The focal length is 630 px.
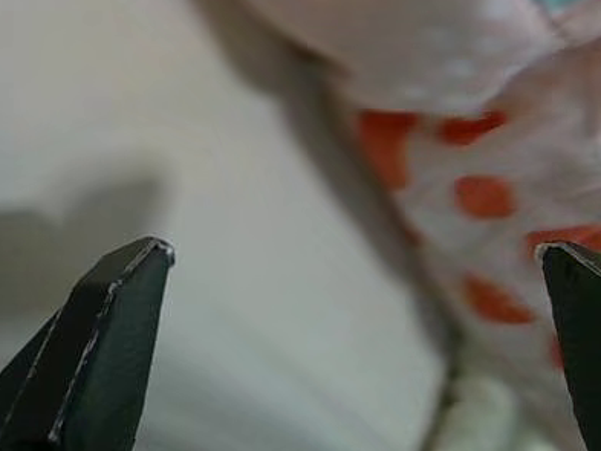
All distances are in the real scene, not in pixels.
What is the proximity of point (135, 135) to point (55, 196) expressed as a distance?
2.4 centimetres

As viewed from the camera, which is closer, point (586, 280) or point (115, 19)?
point (586, 280)

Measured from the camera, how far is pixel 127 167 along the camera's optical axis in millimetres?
144

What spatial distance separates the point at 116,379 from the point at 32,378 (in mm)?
13

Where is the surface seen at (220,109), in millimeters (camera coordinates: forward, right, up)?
(163, -21, 31)

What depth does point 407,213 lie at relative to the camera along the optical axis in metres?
0.222

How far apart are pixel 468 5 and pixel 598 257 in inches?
2.18

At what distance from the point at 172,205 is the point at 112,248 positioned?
0.018 meters

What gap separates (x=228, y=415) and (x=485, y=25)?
13.9 cm

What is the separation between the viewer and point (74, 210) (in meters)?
0.136

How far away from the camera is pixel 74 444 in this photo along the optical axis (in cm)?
7.2

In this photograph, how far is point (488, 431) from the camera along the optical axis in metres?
0.295

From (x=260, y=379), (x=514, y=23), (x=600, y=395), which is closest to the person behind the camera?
(x=600, y=395)

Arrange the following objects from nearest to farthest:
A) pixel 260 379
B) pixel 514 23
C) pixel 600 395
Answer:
pixel 600 395
pixel 514 23
pixel 260 379

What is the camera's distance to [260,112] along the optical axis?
0.174 m

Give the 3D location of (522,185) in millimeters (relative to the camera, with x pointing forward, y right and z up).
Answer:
(183, 66, 12)

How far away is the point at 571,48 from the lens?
0.443 feet

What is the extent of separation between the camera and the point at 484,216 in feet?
0.675

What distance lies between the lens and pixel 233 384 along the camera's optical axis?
0.622 feet

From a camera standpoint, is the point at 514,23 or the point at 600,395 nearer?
the point at 600,395

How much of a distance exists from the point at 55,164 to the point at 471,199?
12.8 centimetres

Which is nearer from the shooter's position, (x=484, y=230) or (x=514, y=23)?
(x=514, y=23)

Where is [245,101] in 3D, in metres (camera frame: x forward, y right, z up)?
(0.169, -0.015, 0.034)
